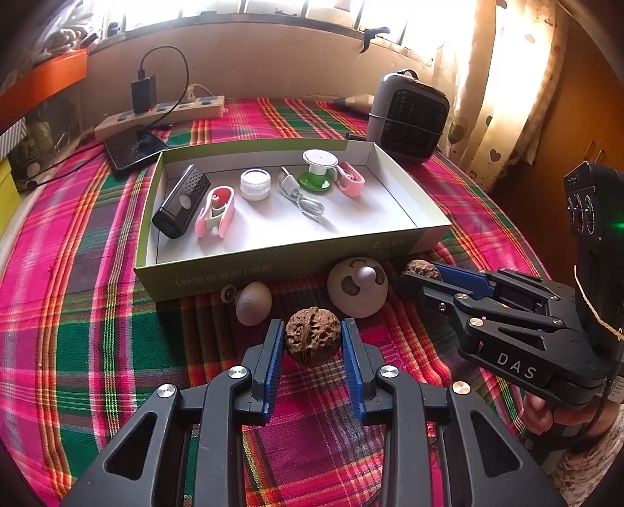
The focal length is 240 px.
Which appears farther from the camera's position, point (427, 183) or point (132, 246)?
point (427, 183)

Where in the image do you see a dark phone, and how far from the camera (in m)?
(135,150), 0.222 m

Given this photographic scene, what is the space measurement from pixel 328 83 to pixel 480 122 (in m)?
0.533

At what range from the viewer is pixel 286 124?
34.3 centimetres

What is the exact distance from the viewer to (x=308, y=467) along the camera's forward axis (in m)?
0.093

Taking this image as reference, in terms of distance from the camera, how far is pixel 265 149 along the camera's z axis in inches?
8.77

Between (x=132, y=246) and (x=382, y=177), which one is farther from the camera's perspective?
(x=382, y=177)

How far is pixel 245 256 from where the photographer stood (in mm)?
128

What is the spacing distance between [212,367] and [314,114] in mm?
465

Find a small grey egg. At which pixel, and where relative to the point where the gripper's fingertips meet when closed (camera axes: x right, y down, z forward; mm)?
(254, 302), offset (-31, -15, -6)

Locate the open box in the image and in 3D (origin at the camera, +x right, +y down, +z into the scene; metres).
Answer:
[218,269], at (-0.052, 0.003, 0.128)

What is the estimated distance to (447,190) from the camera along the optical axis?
31.3 centimetres

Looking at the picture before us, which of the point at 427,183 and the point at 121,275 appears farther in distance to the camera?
the point at 427,183

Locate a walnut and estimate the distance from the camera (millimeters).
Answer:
(312, 341), 108 millimeters

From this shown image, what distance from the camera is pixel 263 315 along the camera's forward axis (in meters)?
0.128

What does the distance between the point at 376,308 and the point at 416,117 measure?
28.3cm

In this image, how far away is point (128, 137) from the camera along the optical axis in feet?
0.799

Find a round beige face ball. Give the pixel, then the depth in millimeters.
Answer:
(357, 287), 144 millimeters

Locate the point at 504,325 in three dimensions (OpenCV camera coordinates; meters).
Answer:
(0.089, 0.028, 0.082)

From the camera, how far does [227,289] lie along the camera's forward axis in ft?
0.459

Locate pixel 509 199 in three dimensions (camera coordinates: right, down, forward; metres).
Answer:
(0.833, -0.278, 0.735)

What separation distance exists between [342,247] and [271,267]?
0.047 m
